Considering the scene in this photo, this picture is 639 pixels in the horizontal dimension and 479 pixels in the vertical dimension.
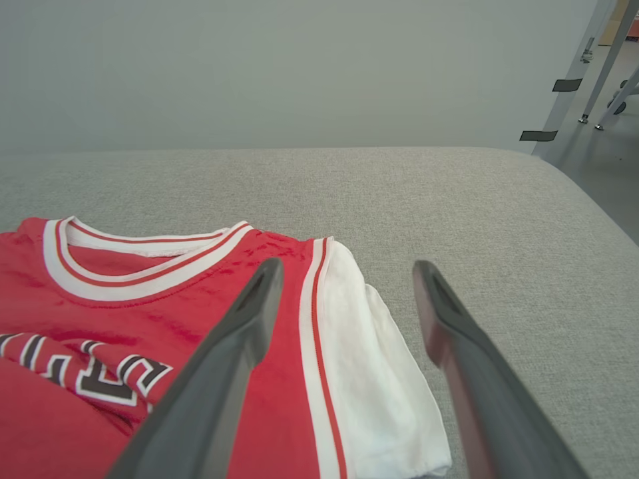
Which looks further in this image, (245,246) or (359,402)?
(245,246)

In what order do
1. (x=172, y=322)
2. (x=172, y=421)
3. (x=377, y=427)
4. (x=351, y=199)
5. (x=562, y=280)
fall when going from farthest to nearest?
(x=351, y=199), (x=562, y=280), (x=172, y=322), (x=377, y=427), (x=172, y=421)

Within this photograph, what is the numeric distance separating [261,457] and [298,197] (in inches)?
8.67

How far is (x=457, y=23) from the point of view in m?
0.472

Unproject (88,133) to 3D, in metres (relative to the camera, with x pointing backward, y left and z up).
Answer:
(-0.644, 0.448, 0.207)

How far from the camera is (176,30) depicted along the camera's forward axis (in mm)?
508

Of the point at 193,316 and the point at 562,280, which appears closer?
the point at 193,316

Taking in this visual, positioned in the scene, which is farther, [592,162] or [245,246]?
[592,162]

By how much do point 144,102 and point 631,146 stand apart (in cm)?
162.7

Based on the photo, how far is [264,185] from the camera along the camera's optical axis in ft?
1.119

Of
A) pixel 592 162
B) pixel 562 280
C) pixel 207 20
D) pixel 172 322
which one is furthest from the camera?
pixel 592 162

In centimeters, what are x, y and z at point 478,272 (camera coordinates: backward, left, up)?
(-25.0, -12.5, -2.6)

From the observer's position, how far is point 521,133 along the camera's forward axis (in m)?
0.586

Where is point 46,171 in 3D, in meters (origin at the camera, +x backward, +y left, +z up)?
(-0.379, 0.314, 0.078)

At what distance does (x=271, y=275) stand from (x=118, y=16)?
61.0 centimetres

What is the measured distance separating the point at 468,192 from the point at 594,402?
20.9 cm

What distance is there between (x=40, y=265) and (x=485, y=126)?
65.4cm

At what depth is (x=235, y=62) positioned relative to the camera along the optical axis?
21.05 inches

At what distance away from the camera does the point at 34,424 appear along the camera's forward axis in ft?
0.479

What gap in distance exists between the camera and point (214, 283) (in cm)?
23.7

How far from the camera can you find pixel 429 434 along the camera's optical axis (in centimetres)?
17.0

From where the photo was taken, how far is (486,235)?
281mm

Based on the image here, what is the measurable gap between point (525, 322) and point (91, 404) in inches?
10.26
